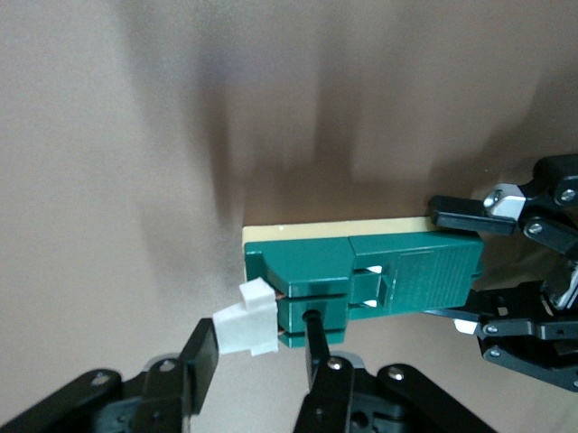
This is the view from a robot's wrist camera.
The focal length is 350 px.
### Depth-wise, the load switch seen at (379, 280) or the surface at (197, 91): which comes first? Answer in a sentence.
The closer one is the surface at (197, 91).

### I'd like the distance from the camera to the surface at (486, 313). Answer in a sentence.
It's roughly 190 mm from the lens.

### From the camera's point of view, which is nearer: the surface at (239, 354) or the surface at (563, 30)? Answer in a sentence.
The surface at (563, 30) is in front.

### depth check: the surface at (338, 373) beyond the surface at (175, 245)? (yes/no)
no

